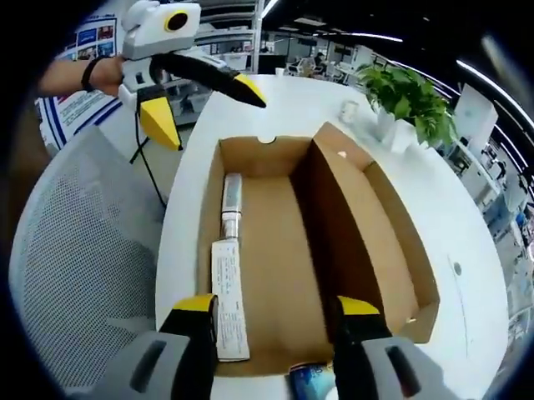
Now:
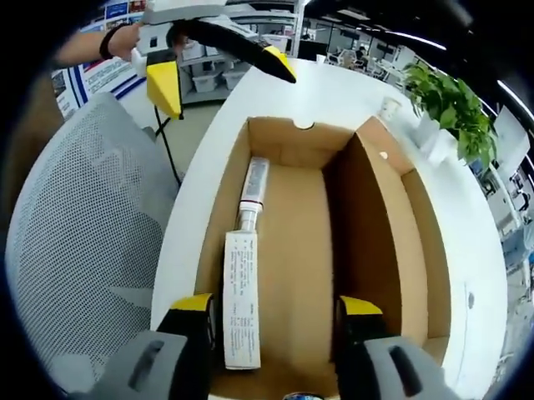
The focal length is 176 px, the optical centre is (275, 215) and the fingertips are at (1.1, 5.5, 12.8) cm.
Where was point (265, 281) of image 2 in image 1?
[249, 280]
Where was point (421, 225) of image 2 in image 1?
[388, 210]
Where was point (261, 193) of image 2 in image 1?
[239, 204]
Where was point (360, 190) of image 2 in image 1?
[323, 188]
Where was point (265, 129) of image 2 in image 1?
[235, 148]
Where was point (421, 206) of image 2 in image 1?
[387, 195]
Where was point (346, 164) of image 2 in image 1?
[310, 168]
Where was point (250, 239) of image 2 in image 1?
[232, 246]
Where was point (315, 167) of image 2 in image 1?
[283, 175]
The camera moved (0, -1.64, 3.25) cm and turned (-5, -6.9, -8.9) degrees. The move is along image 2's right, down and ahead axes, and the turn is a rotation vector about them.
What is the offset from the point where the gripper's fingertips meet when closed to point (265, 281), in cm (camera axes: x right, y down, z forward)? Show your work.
In image 1: (249, 280)
Lens distortion: small
With the camera's turn undone = (249, 280) rotated by (5, 6.9, 8.9) degrees = (263, 259)
Shift in y = 259 − 281 = -22 px
Pixels from centre = 259 − 215 = 44 px
Depth = (focal length × move down − pixels from centre × move ahead) ÷ shift = (176 × (-1.64) − 44 × 3.25) ÷ (-22) = (-288.64 − 143) ÷ (-22) = -431.64 ÷ (-22) = 19.6 cm
Right of the camera ≈ -1.1 cm
Down from the camera ≈ 7.8 cm
From the fingertips = (right, down, depth) − fingertips = (-1.1, 7.8, 19.6) − (1.1, 5.5, 12.8) = (-2.2, 2.3, 6.8) cm
Is that point where the fingertips would close? no
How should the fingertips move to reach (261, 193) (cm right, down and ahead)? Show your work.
In image 1: (239, 204)
Lens distortion: small
With the camera's turn undone = (239, 204) rotated by (5, 6.9, 8.9) degrees = (264, 185)
Shift in y = 185 − 193 = -8 px, too small to triangulate
Depth ≈ 21.9 cm
Right of the camera = (x − centre x) × depth ÷ focal length = (261 − 275) × 21.9 ÷ 176 = -1.7 cm
Down from the camera = (y − centre y) × depth ÷ focal length = (193 − 215) × 21.9 ÷ 176 = -2.7 cm
From the fingertips = (right, down, depth) − fingertips = (-1.7, -2.7, 21.9) − (1.1, 5.5, 12.8) = (-2.8, -8.2, 9.1) cm
Is that point where the fingertips would close? no
